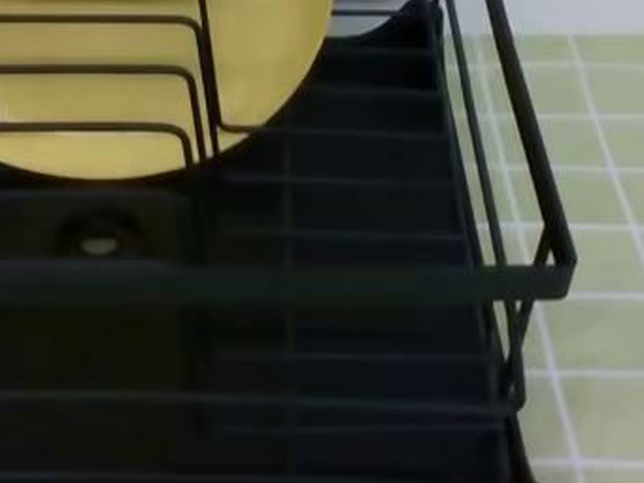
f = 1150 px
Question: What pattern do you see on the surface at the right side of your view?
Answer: It has a grid of pale lines dividing it into green squares.

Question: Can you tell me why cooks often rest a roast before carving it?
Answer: To help it keep its juices.

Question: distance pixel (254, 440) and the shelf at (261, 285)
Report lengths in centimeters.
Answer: 12

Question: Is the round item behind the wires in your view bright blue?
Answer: No, it's yellow.

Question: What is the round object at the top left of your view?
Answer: A yellow plate, or something similar.

